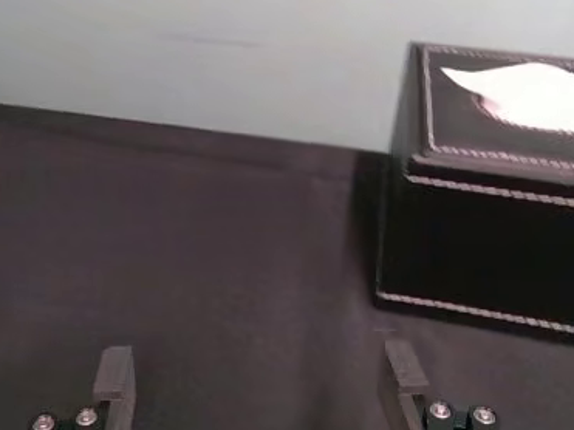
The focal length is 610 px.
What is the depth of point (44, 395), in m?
0.272
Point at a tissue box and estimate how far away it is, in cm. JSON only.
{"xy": [543, 204], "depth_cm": 25.5}
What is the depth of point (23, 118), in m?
0.464
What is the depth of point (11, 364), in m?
0.285
